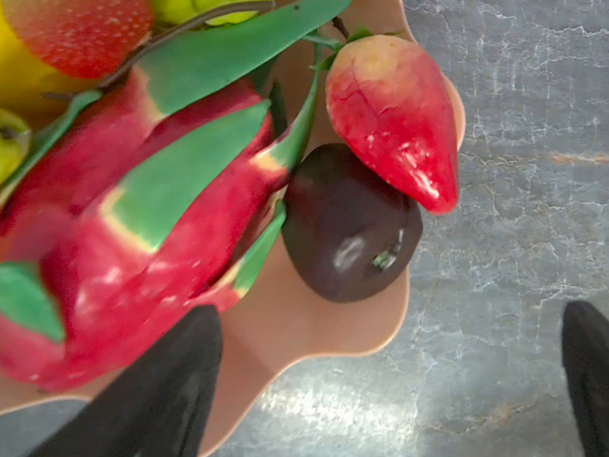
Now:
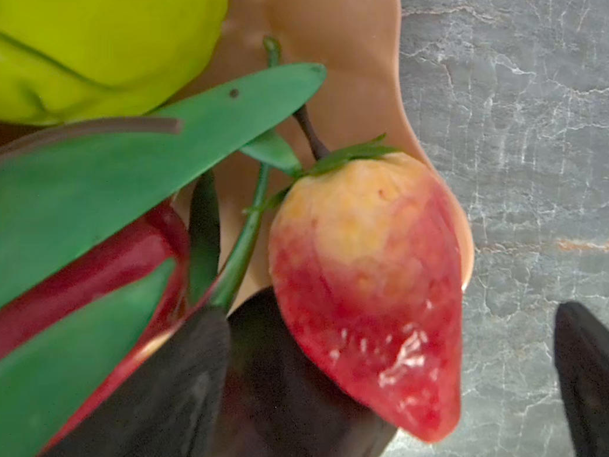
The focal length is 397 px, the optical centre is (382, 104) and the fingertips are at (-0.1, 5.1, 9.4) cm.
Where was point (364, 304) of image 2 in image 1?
[385, 100]
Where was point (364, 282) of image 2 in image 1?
[384, 87]
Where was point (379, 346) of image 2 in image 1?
[397, 127]
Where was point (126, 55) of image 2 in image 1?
out of view
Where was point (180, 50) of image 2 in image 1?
out of view
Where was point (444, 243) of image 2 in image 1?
[432, 71]
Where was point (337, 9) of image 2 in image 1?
out of view
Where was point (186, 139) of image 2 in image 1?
[271, 31]
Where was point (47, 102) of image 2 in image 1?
out of view
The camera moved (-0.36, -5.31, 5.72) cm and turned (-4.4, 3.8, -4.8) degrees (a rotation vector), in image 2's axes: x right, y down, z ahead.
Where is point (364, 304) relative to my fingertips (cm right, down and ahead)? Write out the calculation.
In image 1: (385, 100)
Lens distortion: small
With the camera's turn undone = (385, 100) rotated by (4.4, -3.8, 4.8) degrees = (360, 69)
Parallax in y = 69 - 304 = -235 px
Pixels from centre = 69 - 104 = -35 px
Depth = (focal length * move down - pixels from centre * move ahead) / parallax = (397 * (-5.31) - (-35) * 5.72) / (-235) = (-2108.07 - (-200.2)) / (-235) = -1907.87 / (-235) = 8.1 cm
Right of the camera ≈ -0.4 cm
Down from the camera ≈ 3.8 cm
Offset = (right, down, depth) - fingertips = (-0.4, 3.8, 8.1) - (-0.1, 5.1, 9.4) = (-0.3, -1.3, -1.3) cm
Is that point where the fingertips would close? maybe
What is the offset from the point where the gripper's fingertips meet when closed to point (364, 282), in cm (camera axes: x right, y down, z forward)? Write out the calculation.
In image 1: (384, 87)
Lens distortion: small
With the camera's turn undone = (384, 87) rotated by (4.4, -3.8, 4.8) degrees = (360, 55)
Parallax in y = 55 - 282 = -227 px
Pixels from centre = 55 - 104 = -49 px
Depth = (focal length * move down - pixels from centre * move ahead) / parallax = (397 * (-5.31) - (-49) * 5.72) / (-227) = (-2108.07 - (-280.28)) / (-227) = -1827.79 / (-227) = 8.1 cm
Right of the camera ≈ -0.4 cm
Down from the camera ≈ 3.4 cm
Offset = (right, down, depth) - fingertips = (-0.4, 3.4, 8.1) - (-0.1, 5.1, 9.4) = (-0.3, -1.7, -1.3) cm
Is that point where the fingertips would close? no
